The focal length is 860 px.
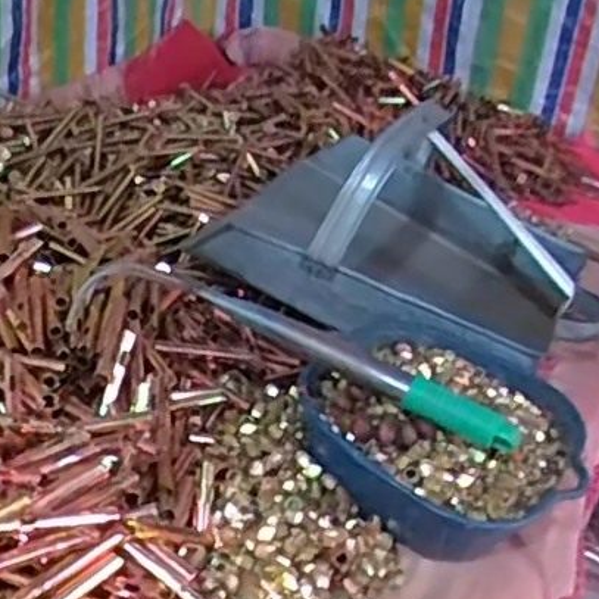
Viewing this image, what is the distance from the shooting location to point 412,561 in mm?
648

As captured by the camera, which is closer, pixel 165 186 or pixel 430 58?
pixel 165 186

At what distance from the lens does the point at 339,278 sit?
2.757 feet

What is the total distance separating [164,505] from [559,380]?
54.8 cm

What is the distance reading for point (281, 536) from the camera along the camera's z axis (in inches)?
23.69

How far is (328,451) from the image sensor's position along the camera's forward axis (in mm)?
648

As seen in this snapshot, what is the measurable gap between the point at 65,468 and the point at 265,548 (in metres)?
0.148

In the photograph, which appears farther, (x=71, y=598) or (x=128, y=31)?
(x=128, y=31)

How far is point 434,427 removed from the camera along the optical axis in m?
0.639

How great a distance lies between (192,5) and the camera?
1770 mm

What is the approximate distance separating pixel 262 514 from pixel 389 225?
0.567 meters

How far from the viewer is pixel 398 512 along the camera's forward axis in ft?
2.071

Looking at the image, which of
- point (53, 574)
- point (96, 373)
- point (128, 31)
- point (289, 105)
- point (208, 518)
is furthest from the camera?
point (128, 31)

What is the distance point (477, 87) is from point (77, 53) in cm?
79.9

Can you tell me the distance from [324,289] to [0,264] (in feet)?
1.016

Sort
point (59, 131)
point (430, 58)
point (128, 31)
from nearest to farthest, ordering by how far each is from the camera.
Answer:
point (59, 131) → point (128, 31) → point (430, 58)

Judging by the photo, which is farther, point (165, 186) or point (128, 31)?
point (128, 31)

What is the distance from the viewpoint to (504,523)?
598 millimetres

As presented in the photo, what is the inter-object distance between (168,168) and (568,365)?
54.5 centimetres

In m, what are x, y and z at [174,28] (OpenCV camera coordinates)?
(-0.254, -0.548, 1.766)

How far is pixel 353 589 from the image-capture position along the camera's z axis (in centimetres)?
60.8

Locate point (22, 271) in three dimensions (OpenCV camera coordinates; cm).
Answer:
(-23.3, -2.3, 72.0)

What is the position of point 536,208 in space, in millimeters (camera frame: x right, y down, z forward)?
(397, -152, 1456)
